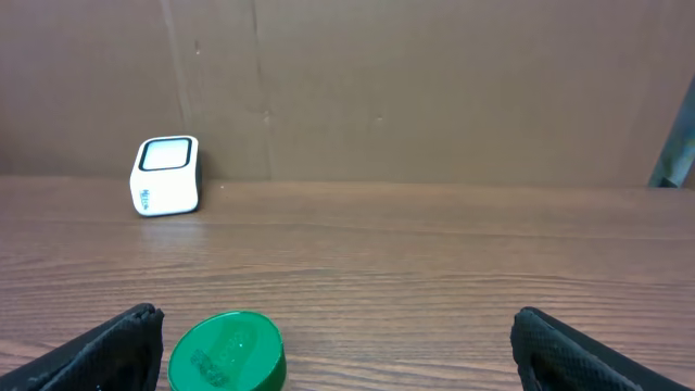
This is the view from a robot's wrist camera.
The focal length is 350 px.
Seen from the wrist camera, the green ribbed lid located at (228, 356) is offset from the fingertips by 68 mm to the left.
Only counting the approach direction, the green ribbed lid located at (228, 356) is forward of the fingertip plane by 75 mm.
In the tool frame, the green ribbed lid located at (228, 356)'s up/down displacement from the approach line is 101 mm down.
